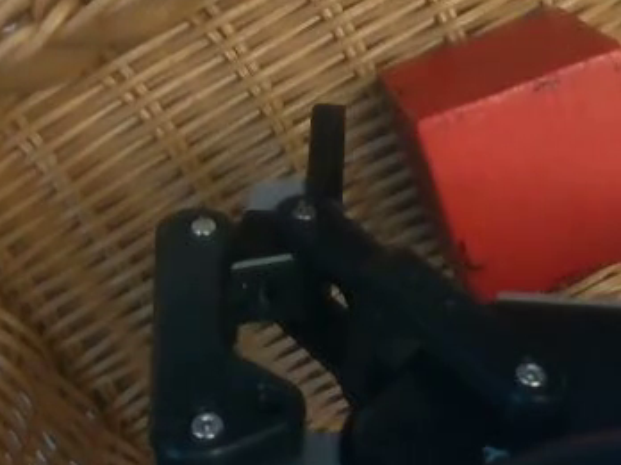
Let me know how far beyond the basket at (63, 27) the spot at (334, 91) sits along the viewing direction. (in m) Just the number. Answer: 0.061
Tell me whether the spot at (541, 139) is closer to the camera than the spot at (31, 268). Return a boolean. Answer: True
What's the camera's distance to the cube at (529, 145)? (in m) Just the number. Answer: 0.243
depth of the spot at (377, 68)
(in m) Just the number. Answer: 0.290
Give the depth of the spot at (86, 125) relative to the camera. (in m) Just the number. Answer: 0.289
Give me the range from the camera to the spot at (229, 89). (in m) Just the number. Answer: 0.289
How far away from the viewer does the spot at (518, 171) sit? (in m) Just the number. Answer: 0.245
